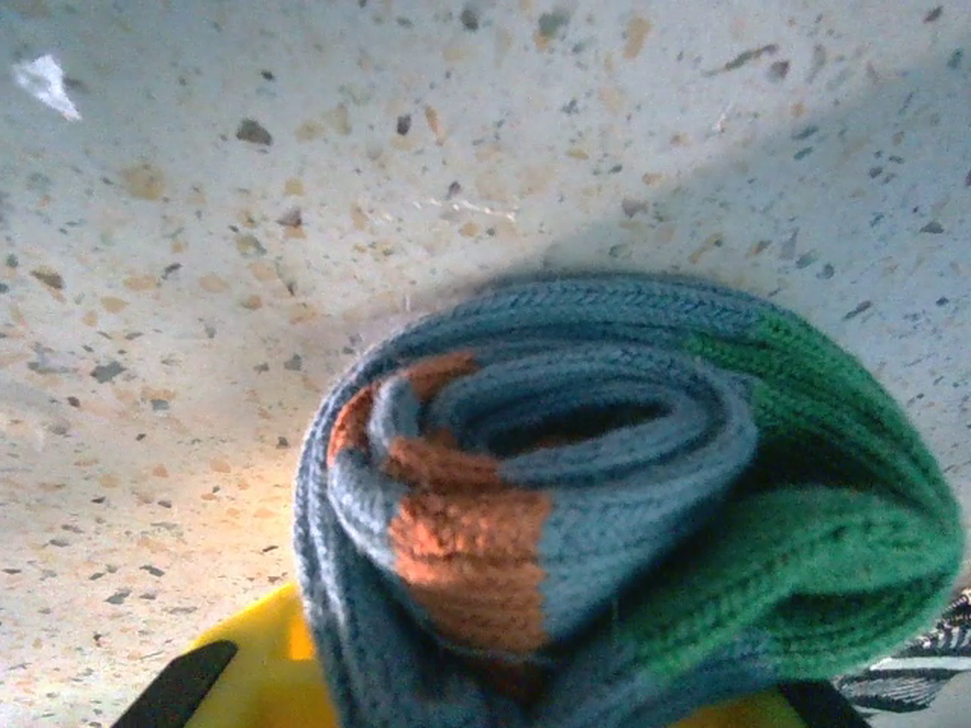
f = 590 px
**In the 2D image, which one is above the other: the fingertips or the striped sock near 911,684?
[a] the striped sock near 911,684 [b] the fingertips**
[b]

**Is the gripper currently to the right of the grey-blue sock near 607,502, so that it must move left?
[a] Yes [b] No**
[b]

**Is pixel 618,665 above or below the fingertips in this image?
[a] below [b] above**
[a]

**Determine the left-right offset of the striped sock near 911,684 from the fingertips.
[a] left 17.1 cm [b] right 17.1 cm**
[b]

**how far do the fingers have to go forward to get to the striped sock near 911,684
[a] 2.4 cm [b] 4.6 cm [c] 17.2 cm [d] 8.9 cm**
[d]

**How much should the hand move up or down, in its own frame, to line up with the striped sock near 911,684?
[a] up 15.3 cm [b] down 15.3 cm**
[b]

